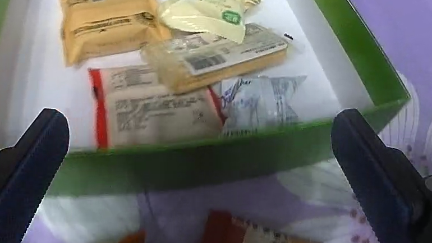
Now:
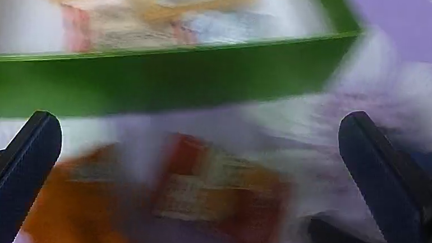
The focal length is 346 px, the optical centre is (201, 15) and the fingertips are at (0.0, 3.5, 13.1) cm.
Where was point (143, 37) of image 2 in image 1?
[170, 107]
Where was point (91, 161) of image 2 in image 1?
out of view
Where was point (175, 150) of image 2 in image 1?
[212, 227]
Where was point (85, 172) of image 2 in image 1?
out of view
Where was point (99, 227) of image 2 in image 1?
out of view
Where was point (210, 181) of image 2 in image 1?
out of view
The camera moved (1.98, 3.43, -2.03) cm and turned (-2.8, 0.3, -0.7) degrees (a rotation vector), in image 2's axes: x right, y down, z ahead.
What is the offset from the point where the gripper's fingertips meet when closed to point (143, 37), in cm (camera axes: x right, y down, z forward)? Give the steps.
In image 1: (170, 107)
Lens distortion: small
Without the rotation = (170, 107) rotated by (2.8, -0.3, 0.7) degrees = (168, 89)
Shift in y = 89 - 37 = 52 px
Pixels from centre = 89 - 15 = 74 px
Depth = (focal length · move down - pixels from centre · move ahead) / shift = (346 · 3.43 - 74 · (-2.03)) / 52 = (1186.78 - (-150.22)) / 52 = 1337 / 52 = 25.7 cm
Right of the camera = (x - centre x) · depth / focal length = (143 - 201) · 25.7 / 346 = -4.3 cm
Down from the camera = (y - centre y) · depth / focal length = (37 - 15) · 25.7 / 346 = 1.6 cm
Offset = (right, down, depth) - fingertips = (-4.3, 1.6, 25.7) - (0.0, 3.5, 13.1) = (-4.3, -1.9, 12.6) cm
Would the fingertips close on that exact spot? no
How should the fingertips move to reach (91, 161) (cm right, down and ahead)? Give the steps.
In image 1: out of view, so can't triangulate
Depth ≈ 18.1 cm
Right of the camera ≈ -6.4 cm
Down from the camera ≈ 8.5 cm
Offset = (right, down, depth) - fingertips = (-6.4, 8.5, 18.1) - (0.0, 3.5, 13.1) = (-6.4, 5.0, 5.0) cm
Would the fingertips close on that exact spot? no
